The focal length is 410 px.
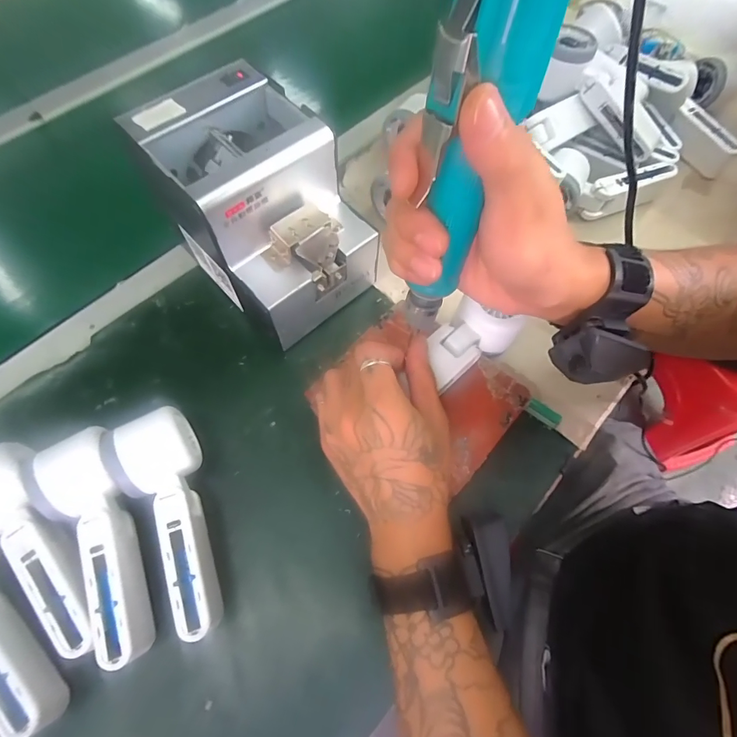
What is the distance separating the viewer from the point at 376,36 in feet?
2.755

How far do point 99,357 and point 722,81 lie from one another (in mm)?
784

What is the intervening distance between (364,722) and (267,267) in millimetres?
351

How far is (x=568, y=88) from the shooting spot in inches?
17.58

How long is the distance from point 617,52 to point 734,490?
3.617 ft

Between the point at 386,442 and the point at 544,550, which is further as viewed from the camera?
the point at 544,550

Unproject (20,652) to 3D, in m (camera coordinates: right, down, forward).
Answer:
(-0.232, 0.190, 0.270)

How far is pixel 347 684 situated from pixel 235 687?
80 mm

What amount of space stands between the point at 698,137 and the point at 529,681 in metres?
0.637

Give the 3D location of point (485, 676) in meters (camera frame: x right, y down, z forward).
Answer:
(0.069, 0.181, 0.239)

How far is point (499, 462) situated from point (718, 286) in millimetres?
202

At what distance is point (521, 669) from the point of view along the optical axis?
409 mm

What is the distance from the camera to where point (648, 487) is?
0.487 m

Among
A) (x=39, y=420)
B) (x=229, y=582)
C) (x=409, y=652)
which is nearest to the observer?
(x=409, y=652)

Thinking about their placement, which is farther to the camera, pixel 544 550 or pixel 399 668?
pixel 544 550

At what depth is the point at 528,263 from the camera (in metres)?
0.214

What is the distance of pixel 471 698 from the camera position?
0.758ft

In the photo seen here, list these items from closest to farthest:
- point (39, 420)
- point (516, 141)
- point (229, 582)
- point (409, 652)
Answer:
1. point (516, 141)
2. point (409, 652)
3. point (229, 582)
4. point (39, 420)

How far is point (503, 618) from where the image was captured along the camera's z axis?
0.906 feet

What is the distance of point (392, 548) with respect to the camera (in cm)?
26.9

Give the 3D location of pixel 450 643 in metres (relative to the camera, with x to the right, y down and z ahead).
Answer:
(0.048, 0.163, 0.241)

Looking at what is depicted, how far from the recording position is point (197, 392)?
0.377m

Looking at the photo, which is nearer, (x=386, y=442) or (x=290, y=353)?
(x=386, y=442)
